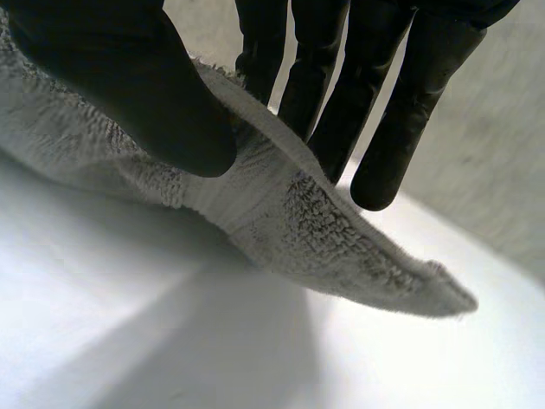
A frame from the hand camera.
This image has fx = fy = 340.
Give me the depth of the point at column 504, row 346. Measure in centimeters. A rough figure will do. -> roughly 37 centimeters
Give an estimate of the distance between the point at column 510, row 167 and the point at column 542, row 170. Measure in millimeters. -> roughly 42 millimeters
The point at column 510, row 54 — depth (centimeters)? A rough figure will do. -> roughly 50 centimeters
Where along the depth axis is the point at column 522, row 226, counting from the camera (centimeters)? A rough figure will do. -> roughly 56 centimeters
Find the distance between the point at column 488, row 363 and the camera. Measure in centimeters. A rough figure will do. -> roughly 33 centimeters
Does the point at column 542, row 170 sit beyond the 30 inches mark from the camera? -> no
